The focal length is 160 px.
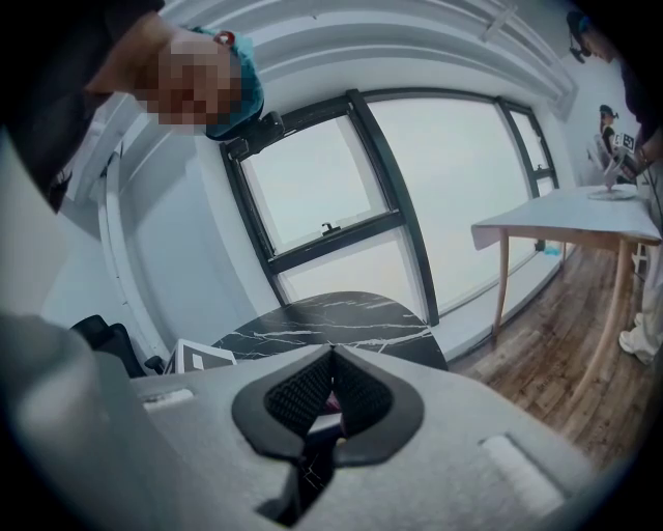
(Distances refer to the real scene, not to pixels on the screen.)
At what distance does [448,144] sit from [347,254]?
1.11 metres

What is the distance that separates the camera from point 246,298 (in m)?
0.66

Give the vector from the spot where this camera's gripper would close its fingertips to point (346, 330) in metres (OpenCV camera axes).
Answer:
(0.037, 0.096, 0.245)

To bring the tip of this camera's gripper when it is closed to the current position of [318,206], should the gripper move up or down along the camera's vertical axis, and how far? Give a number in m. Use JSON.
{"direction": "up", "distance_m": 0.423}

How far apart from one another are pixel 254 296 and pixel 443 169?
4.651ft

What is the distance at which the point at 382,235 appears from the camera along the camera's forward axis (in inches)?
37.10

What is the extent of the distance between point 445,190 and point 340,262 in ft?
2.93

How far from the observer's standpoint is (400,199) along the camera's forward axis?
0.82 m

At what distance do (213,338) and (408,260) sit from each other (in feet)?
4.18

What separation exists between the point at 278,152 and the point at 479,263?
167.3 cm

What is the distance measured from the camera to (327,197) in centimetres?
92.1

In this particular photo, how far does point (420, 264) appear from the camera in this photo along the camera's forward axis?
0.89 meters

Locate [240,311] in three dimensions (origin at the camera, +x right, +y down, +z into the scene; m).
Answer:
(-0.442, 0.215, 0.671)

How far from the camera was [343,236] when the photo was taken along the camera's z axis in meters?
0.90

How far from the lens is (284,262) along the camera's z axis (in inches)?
36.26

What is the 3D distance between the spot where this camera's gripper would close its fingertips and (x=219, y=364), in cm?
10.2

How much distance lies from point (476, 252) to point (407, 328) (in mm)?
1208

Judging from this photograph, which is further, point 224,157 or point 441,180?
point 441,180

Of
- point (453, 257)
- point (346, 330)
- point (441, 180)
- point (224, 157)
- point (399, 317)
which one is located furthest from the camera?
point (453, 257)

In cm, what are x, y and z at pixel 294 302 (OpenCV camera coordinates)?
(-17.4, 16.0, 68.2)

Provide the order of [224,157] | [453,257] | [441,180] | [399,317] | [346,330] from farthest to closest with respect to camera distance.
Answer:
[453,257], [441,180], [224,157], [346,330], [399,317]

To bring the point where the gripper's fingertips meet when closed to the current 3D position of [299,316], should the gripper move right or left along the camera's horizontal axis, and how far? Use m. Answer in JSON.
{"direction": "left", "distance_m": 0.108}

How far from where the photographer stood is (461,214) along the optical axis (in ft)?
3.00

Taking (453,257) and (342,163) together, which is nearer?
(342,163)

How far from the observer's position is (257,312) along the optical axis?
0.68 meters

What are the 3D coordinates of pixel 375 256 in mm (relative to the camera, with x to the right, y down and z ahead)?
(266, -63, 972)
